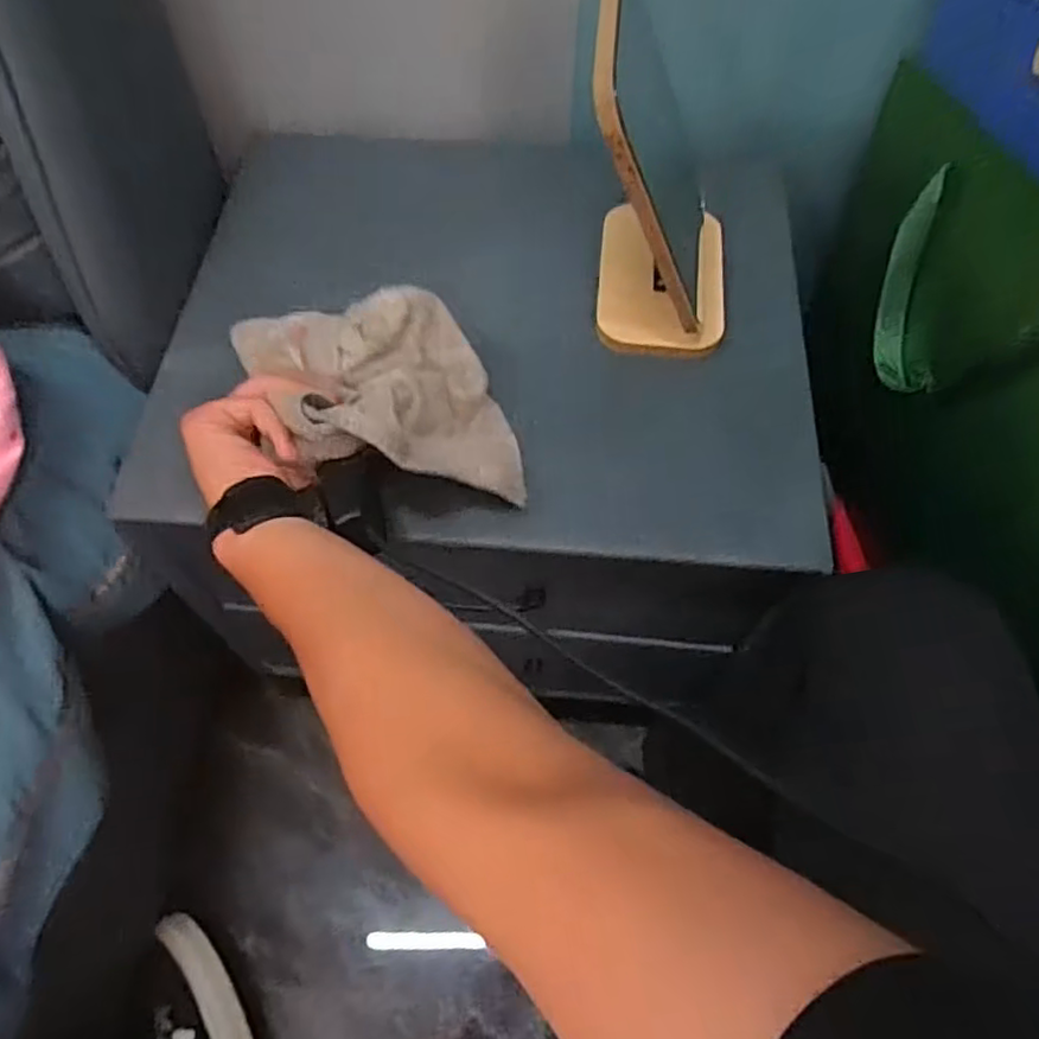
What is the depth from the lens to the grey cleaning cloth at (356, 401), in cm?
49.3
